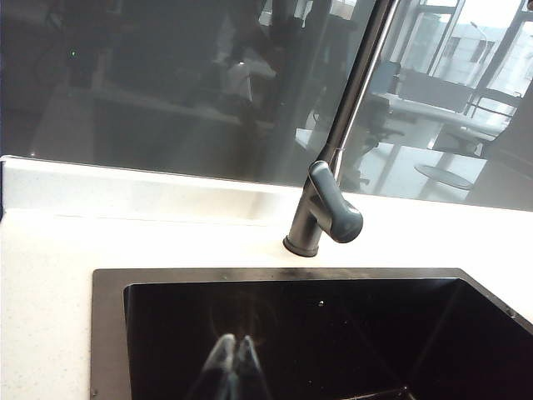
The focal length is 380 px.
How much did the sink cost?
Can't tell from the photo.
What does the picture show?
A dark sink set in a white countertop with a metallic faucet behind it, in front of a shiny panel reflecting a room, with the tips of a gripper at the bottom edge.
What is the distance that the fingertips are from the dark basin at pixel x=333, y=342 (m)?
0.425
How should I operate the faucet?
Move its handle gently, and keep the spout over the basin before turning on the water.
